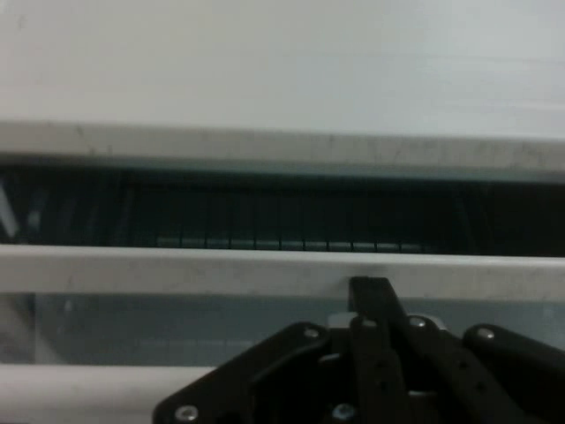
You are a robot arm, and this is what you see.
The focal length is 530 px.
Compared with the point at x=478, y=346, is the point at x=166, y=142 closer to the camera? No.
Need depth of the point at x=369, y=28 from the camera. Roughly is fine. Roughly 0.25 metres from the viewpoint.
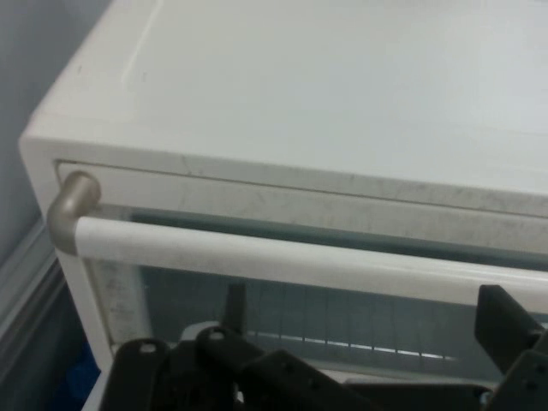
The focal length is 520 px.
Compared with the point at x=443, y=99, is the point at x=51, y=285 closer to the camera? No.
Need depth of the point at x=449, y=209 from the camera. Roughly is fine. Roughly 0.30 metres from the viewpoint.
